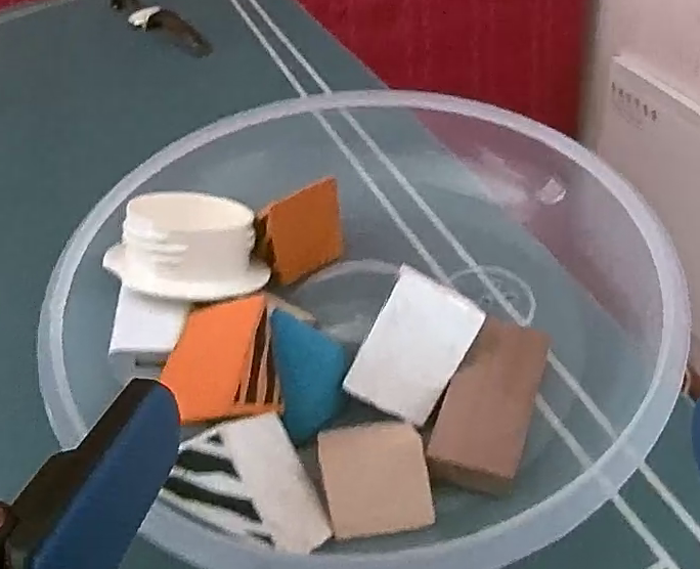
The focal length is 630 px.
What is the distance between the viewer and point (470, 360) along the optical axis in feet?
0.697

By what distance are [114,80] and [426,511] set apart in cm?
36.5

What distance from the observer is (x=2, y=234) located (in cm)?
30.1

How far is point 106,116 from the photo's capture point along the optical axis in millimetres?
378

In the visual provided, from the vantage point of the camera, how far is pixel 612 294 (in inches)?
8.70

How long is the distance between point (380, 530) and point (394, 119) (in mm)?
190

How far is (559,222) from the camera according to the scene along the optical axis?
0.843 feet

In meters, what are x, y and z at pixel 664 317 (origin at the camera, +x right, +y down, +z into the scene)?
(0.102, 0.013, 0.190)

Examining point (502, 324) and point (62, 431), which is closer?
point (62, 431)

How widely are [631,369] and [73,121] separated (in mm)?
357

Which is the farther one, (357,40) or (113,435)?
(357,40)

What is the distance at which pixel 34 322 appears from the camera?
257 millimetres

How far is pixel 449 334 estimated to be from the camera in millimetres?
205

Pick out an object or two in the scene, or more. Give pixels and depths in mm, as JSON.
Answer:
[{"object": "bowl", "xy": [635, 428], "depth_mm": 172}]

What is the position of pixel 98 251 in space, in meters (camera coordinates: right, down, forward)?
(-0.102, -0.011, 0.242)

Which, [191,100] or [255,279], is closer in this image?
[255,279]

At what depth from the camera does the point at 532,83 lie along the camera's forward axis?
2.880 feet

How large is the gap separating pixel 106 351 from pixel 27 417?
4.6 cm
